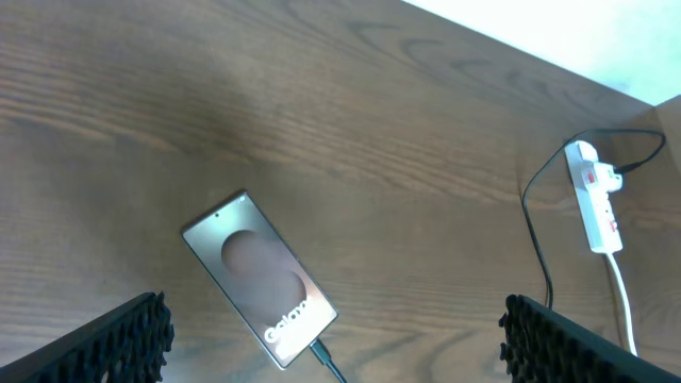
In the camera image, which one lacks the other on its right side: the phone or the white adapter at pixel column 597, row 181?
the white adapter
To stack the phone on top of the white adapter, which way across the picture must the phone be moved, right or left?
right
